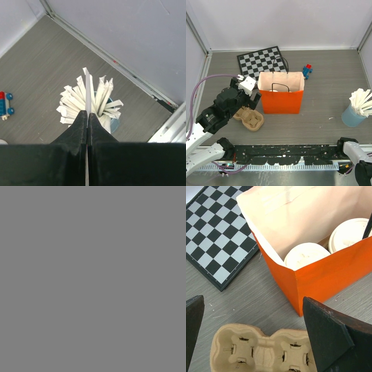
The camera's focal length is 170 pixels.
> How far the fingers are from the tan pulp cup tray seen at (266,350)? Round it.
About 19 centimeters.
